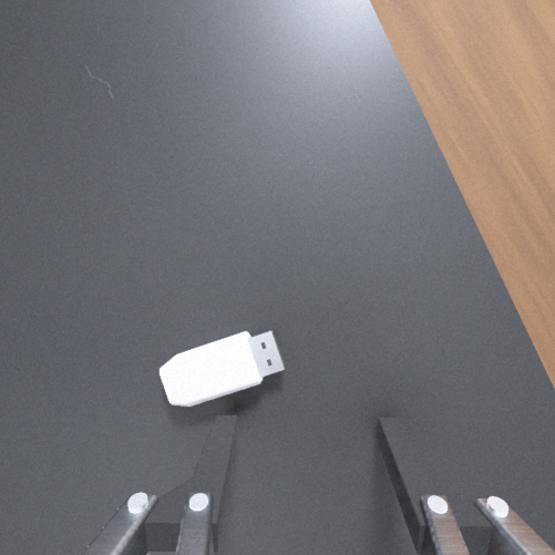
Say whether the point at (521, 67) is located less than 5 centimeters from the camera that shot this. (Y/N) N.
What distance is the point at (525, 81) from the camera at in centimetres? 12.3
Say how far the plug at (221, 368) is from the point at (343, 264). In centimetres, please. 5.6
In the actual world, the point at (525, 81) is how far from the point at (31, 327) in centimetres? 20.1
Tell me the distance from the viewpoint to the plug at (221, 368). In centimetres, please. 12.4
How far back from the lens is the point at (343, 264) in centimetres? 12.9
